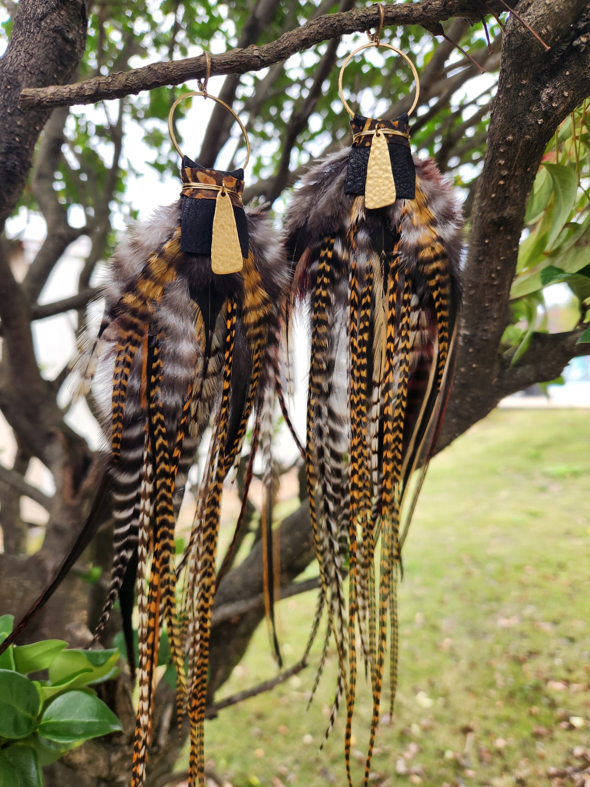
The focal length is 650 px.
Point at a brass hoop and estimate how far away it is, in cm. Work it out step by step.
Pixel: (375, 46)
Endpoints: (340, 72), (415, 69)
Size in the image = √((415 − 340)² + (72 − 69)²) = 75 px
Real size ≈ 2.7 cm
Depth = focal length × real size / size in the image = 650 × 2.7 / 75 = 23.4 cm
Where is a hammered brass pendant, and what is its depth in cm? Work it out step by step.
Pixel: (225, 237)
Endpoints: (223, 190), (226, 272)
Size in the image = √((226 − 223)² + (272 − 190)²) = 82 px
Real size ≈ 2.8 cm
Depth = focal length × real size / size in the image = 650 × 2.8 / 82 = 22.2 cm
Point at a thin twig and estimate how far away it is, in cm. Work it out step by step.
Pixel: (253, 690)
Endpoints: (204, 714), (307, 665)
Size in the image = √((307 − 204)² + (714 − 665)²) = 114 px
Real size ≈ 6.7 cm
Depth = focal length × real size / size in the image = 650 × 6.7 / 114 = 38.2 cm
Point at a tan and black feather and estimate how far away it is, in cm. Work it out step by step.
Pixel: (380, 386)
Endpoints: (347, 150), (366, 782)
Size in the image = √((366 − 347)² + (782 − 150)²) = 632 px
Real size ≈ 23.9 cm
Depth = focal length × real size / size in the image = 650 × 23.9 / 632 = 24.6 cm
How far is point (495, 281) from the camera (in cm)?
26.5
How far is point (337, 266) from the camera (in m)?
0.24
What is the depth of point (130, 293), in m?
0.23
